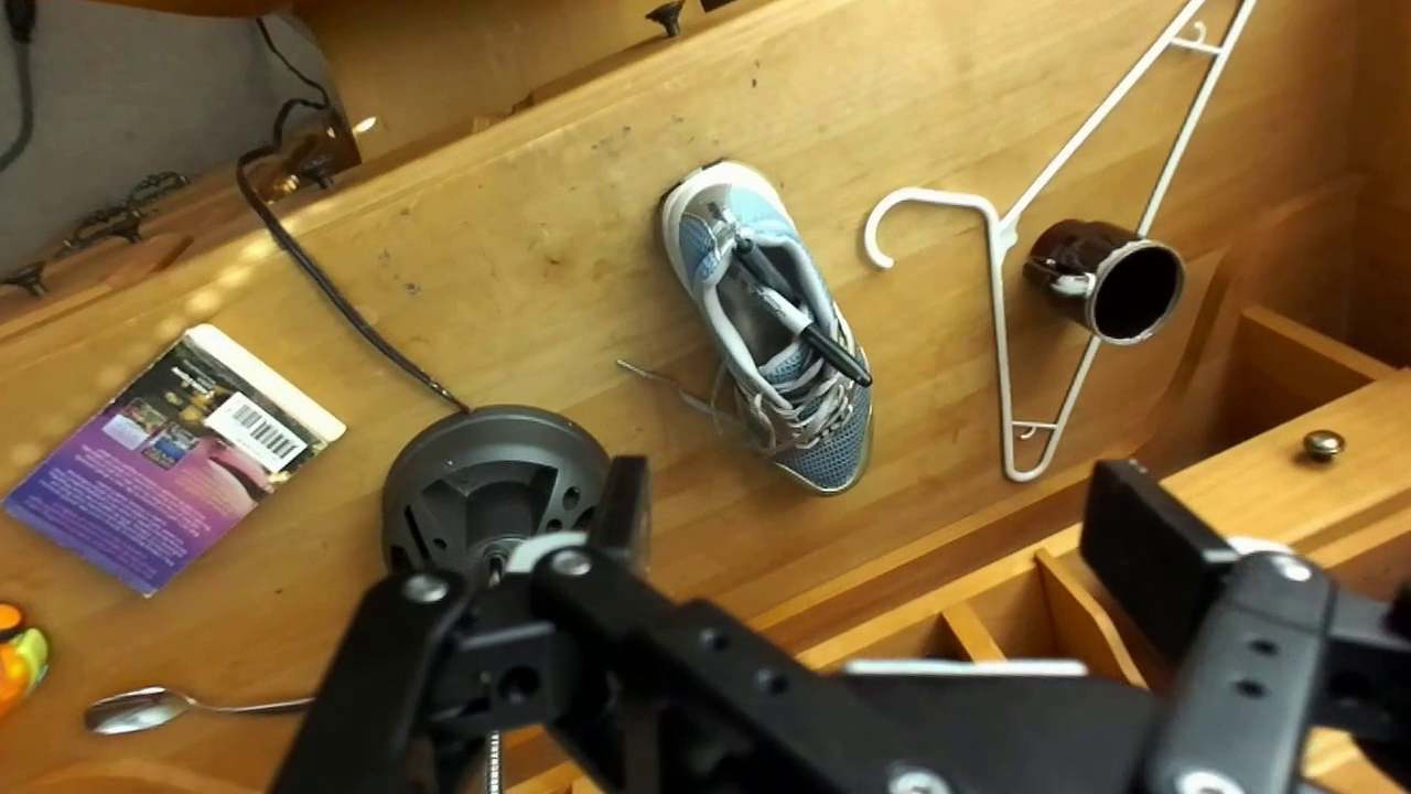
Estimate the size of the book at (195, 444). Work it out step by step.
Physical size ≈ 17.3 cm
Opposite edges: (77, 552), (275, 373)
Size in the image = √((275 − 77)² + (552 − 373)²) = 267 px
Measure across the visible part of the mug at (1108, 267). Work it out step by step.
Physical size ≈ 7.1 cm
Opposite edges: (1081, 323), (1127, 230)
Size in the image = √((1127 − 1081)² + (323 − 230)²) = 104 px
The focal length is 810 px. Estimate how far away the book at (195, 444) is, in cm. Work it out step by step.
Distance = focal length × physical size ÷ size in the image = 810 × 17.3 ÷ 267 = 52.5 cm
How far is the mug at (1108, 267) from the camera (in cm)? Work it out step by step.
Distance = focal length × physical size ÷ size in the image = 810 × 7.1 ÷ 104 = 55.3 cm
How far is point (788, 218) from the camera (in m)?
0.54
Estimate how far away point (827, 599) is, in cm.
72.6
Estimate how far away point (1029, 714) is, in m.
0.09
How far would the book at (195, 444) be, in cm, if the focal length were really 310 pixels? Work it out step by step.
Distance = focal length × physical size ÷ size in the image = 310 × 17.3 ÷ 267 = 20.1 cm
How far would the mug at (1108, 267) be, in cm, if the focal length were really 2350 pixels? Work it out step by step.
Distance = focal length × physical size ÷ size in the image = 2350 × 7.1 ÷ 104 = 160.4 cm
